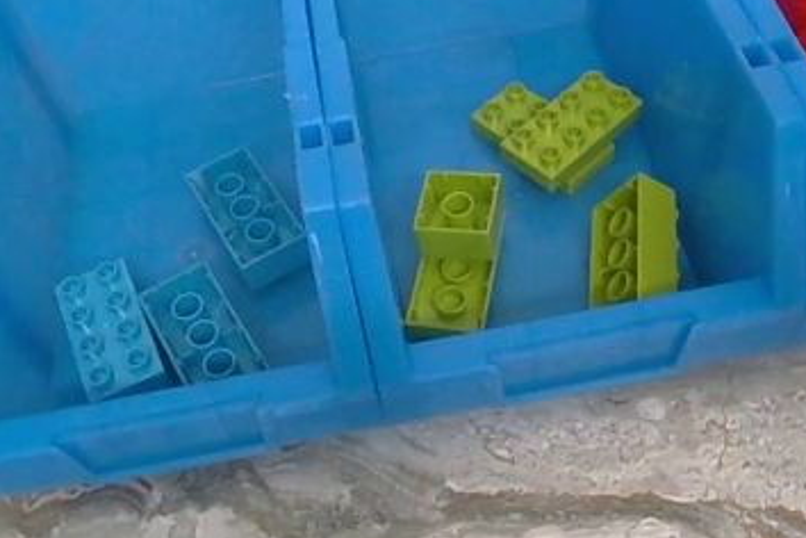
Prompt: If the lime green brick at (636, 222) were pushed to the right in the image, would it end up nearer the photo's centre?
Response: no

Prompt: If the arm adds an item to the right end of the row formed by the light blue brick at (247, 210) and the lime green brick at (636, 222), which one does it go next to, the lime green brick at (636, 222) or the light blue brick at (247, 210)?
Response: the lime green brick

Prompt: Which vertical line of a 3x3 composition grid lies closer to the light blue brick at (247, 210): right or left?
Response: left

